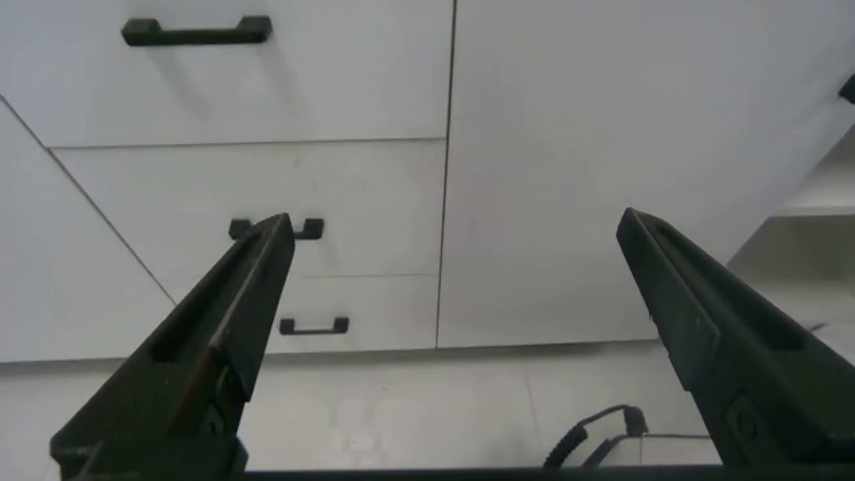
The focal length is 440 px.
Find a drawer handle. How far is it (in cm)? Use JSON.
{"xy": [143, 34], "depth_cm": 30.8}
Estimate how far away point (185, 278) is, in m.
0.566
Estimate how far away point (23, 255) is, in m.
0.509
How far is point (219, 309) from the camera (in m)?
0.091
